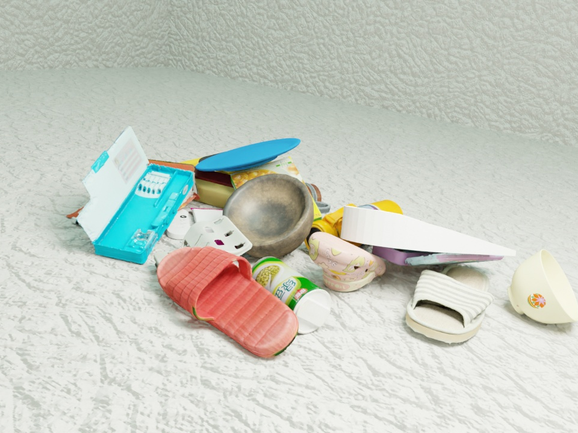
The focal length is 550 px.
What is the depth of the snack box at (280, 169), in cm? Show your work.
Opposite edges: (230, 176), (320, 211)
True span across the line of sight ≈ 18.8 cm
Span in the image = √((320 − 230)² + (211 − 176)²) = 97 px
Distance from the camera = focal length × true span ÷ span in the image = 550 × 18.8 ÷ 97 = 106.6 cm
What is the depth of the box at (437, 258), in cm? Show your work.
Opposite edges: (372, 250), (500, 259)
True span across the line of sight ≈ 22.7 cm
Span in the image = √((500 − 372)² + (259 − 250)²) = 128 px
Distance from the camera = focal length × true span ÷ span in the image = 550 × 22.7 ÷ 128 = 97.5 cm
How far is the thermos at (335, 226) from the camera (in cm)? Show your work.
Opposite edges: (305, 240), (398, 205)
True span across the line of sight ≈ 19.3 cm
Span in the image = √((398 − 305)² + (240 − 205)²) = 99 px
Distance from the camera = focal length × true span ÷ span in the image = 550 × 19.3 ÷ 99 = 107.2 cm
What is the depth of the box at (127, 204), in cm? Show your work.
Opposite edges: (159, 165), (97, 254)
True span across the line of sight ≈ 18.9 cm
Span in the image = √((159 − 97)² + (254 − 165)²) = 108 px
Distance from the camera = focal length × true span ÷ span in the image = 550 × 18.9 ÷ 108 = 96.2 cm
